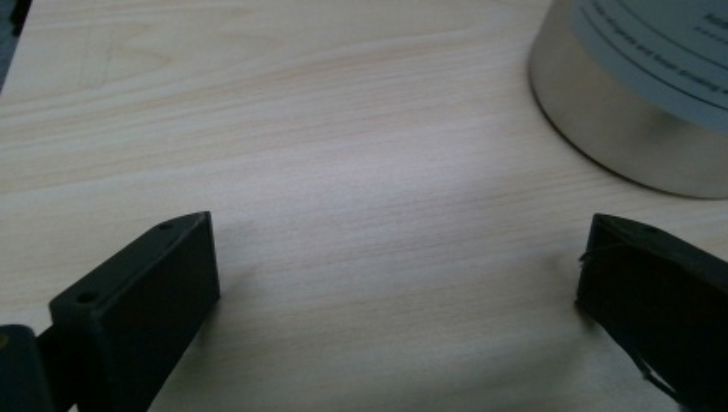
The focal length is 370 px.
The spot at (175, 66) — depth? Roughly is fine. 6 inches
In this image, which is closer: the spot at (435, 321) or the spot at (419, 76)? the spot at (435, 321)
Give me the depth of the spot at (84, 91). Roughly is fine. 6 inches
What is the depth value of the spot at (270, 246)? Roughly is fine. 5 inches
